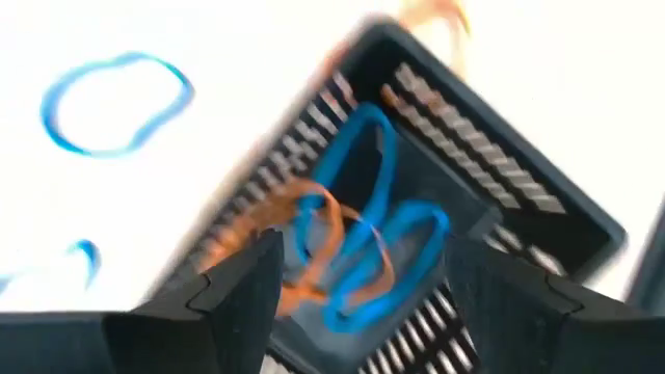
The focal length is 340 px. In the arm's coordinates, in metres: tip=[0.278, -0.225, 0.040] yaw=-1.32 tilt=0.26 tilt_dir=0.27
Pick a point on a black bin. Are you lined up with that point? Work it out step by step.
Black bin: pixel (540, 208)
Where the gripper would land: (357, 220)
Error right in the picture ≈ 0.068 m
Error up in the picture ≈ 0.011 m
Picture right, in the arm's axes = (cos(yaw), sin(yaw)) = (cos(-1.32), sin(-1.32)) = (0.248, -0.969)
Picture up, in the arm's axes = (-sin(yaw), cos(yaw)) = (0.969, 0.248)
Move = error right * picture right + error up * picture up = 0.068 * (0.248, -0.969) + 0.011 * (0.969, 0.248) = (0.028, -0.063) m
Goal = tip + move = (0.278, -0.225) + (0.028, -0.063) = (0.306, -0.288) m
Distance to move = sqrt(0.028^2 + (-0.063)^2) = 0.069 m
Lined up (within 0.02 m)? 0.069 >= 0.02, so no
